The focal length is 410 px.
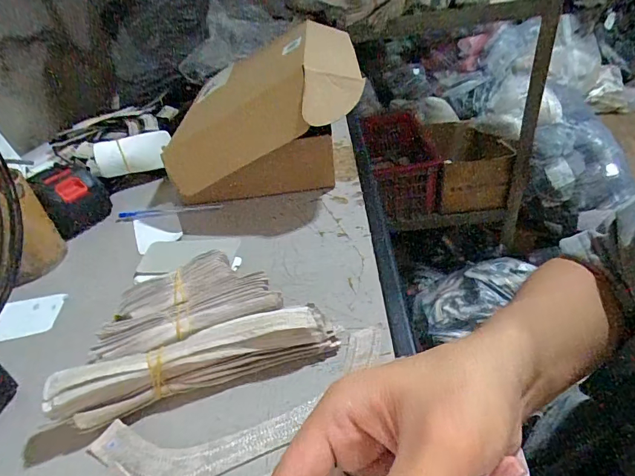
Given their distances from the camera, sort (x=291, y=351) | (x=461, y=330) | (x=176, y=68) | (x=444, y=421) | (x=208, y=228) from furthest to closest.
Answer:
(x=461, y=330)
(x=176, y=68)
(x=208, y=228)
(x=291, y=351)
(x=444, y=421)

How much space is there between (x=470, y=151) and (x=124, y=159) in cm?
88.3

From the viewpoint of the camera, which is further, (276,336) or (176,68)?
(176,68)

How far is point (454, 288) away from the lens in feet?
3.504

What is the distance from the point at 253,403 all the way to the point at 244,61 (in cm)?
59.4

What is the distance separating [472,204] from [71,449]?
44.90 inches

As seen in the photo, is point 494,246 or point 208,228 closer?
point 208,228

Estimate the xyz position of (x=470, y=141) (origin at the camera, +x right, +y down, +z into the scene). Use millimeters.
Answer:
(423, -268, 1136)

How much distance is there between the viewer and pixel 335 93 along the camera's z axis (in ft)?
1.464

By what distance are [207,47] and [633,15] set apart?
242.2 cm

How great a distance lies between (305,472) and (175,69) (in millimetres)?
724

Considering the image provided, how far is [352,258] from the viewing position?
413mm

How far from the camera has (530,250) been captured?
128.9cm

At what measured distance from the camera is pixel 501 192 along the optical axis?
47.02 inches

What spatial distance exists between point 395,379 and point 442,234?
1.129 metres

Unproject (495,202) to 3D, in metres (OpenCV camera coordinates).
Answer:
(0.525, -0.104, 1.213)

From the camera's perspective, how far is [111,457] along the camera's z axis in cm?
27.2

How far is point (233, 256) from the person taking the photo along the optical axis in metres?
0.434

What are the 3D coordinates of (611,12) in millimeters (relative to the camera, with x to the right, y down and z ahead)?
(1499, -1147, 2096)

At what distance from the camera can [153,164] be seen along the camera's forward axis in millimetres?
594

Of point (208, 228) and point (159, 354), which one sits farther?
point (208, 228)

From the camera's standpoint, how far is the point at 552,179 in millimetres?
1194

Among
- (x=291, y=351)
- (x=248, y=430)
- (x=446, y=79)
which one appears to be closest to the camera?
(x=248, y=430)
